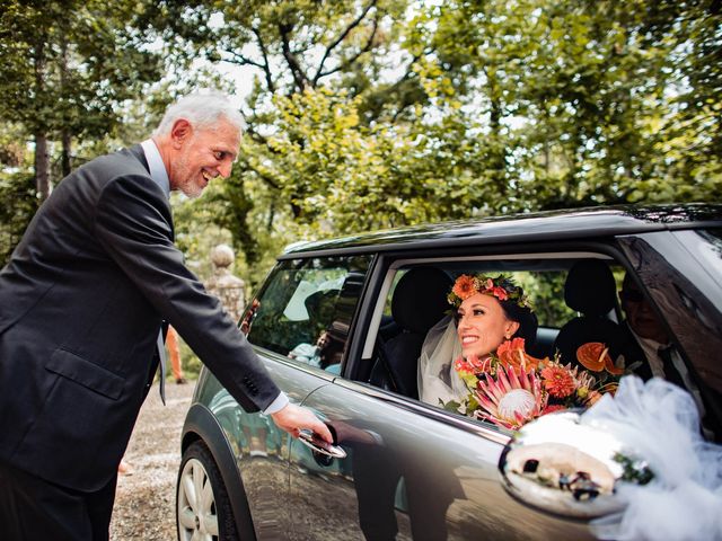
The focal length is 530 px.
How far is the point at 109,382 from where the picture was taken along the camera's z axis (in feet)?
5.25

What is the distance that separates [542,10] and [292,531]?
5.14 meters

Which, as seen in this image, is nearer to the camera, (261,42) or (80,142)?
(80,142)

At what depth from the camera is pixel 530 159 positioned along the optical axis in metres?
5.07

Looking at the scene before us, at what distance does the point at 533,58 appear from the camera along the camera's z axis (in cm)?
497

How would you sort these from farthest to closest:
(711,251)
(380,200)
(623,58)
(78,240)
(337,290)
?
(380,200)
(623,58)
(337,290)
(78,240)
(711,251)

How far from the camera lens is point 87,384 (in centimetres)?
157

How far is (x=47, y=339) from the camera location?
1.56 meters

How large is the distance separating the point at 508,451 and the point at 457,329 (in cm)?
136

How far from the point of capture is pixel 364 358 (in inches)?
79.4

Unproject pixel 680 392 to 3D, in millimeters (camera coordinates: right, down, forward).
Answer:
(634, 243, 1043)

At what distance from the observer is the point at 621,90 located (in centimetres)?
443

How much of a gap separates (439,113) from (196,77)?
12030 millimetres

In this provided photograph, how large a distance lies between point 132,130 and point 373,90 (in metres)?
7.93

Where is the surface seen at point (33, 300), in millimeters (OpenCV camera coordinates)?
(-985, 90, 1582)

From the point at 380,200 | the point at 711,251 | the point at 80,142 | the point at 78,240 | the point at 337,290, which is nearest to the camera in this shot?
the point at 711,251

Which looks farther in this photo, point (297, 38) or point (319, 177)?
point (297, 38)

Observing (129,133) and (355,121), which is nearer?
(355,121)

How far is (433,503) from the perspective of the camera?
1.27 meters

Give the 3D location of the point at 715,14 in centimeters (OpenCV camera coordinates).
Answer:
(246, -178, 365)

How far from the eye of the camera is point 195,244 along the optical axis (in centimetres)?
2223

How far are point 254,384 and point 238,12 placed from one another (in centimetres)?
1382

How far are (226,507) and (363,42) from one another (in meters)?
18.0
